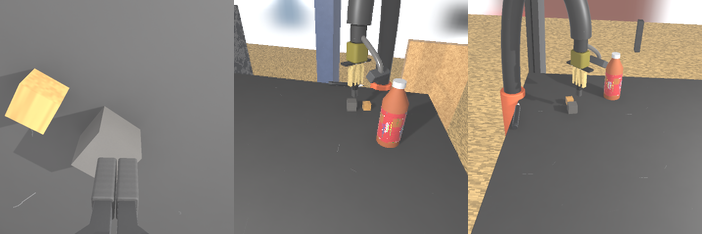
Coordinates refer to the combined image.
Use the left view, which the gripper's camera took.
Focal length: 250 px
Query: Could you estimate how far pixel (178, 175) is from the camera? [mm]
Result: Approximately 193 millimeters.
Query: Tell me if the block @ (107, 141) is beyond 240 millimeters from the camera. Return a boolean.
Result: False
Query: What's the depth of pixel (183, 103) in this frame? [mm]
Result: Approximately 160 millimeters.
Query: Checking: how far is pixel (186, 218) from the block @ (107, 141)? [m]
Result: Approximately 0.129 meters.
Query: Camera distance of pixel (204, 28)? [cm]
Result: Approximately 13.5 centimeters.
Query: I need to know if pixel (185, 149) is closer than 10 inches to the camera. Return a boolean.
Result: True
